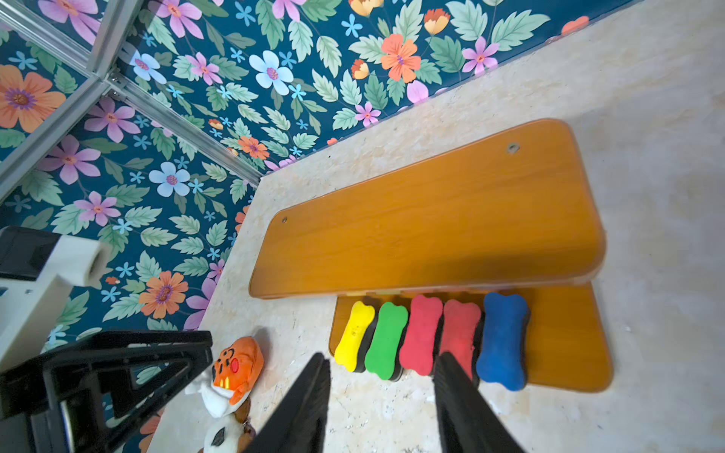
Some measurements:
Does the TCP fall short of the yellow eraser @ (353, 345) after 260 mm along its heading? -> No.
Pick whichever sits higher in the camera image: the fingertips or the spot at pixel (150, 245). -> The spot at pixel (150, 245).
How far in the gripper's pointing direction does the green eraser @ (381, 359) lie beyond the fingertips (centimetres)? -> 12.0 cm.
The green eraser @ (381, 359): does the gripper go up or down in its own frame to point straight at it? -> Down.
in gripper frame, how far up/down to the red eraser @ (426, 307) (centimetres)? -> 11.2 cm down.
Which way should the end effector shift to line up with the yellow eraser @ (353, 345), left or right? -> Left.
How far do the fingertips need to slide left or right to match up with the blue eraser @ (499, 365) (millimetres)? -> 104 mm right.
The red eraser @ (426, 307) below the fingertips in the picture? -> No.
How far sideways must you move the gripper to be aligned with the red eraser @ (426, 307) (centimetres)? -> 5.6 cm right.
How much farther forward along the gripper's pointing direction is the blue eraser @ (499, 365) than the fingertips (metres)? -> 0.077 m.
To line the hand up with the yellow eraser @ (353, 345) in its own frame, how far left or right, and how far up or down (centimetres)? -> 2.5 cm left and 17.0 cm down.
